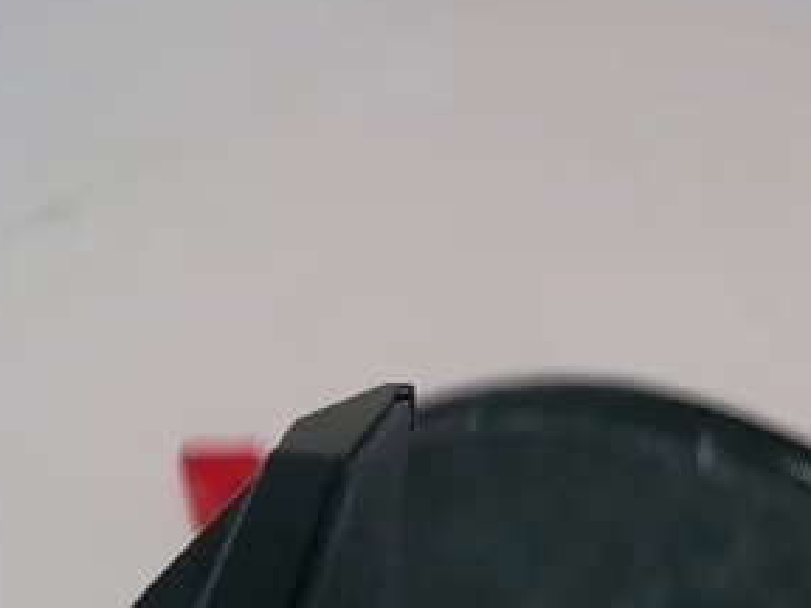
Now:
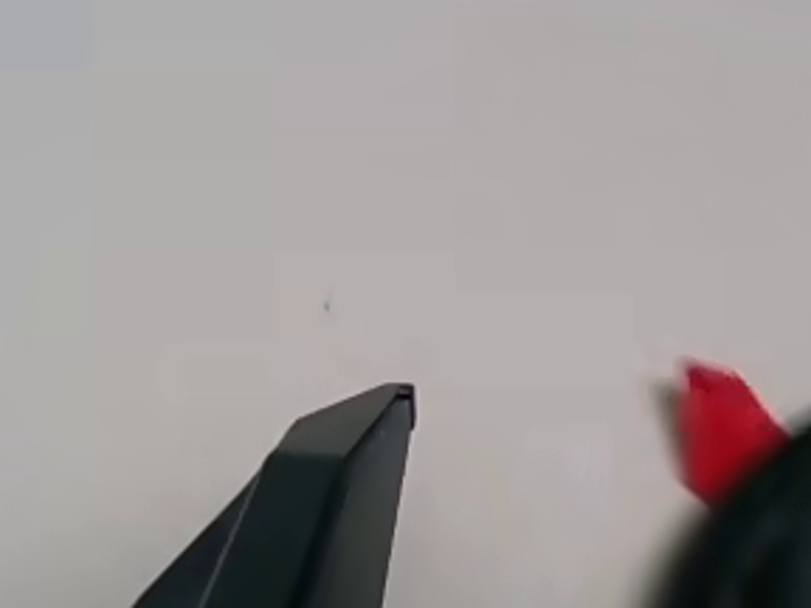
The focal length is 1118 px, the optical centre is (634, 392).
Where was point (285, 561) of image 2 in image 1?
on the gripper
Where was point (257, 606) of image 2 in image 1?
on the gripper
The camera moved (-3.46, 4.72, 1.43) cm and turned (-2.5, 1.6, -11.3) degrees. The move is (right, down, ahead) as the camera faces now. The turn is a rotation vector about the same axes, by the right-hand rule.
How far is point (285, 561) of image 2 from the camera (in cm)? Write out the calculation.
Same point in image 1: it moves with the camera, so can't triangulate
Depth ≈ 8.9 cm
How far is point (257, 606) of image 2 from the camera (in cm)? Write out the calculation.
Same point in image 1: it moves with the camera, so can't triangulate
Depth ≈ 8.4 cm
